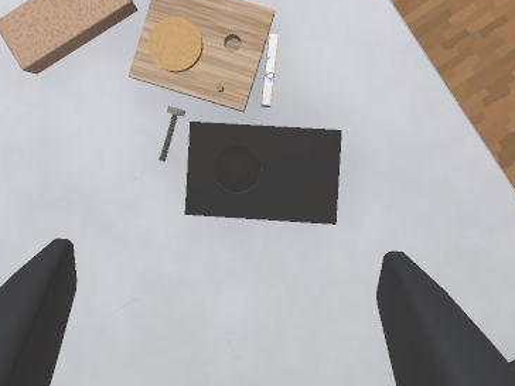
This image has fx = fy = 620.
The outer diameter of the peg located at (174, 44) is 40 millimeters.
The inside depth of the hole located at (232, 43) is 25 millimeters.
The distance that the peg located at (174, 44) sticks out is 13 millimeters.
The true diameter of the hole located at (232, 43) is 13 millimeters.
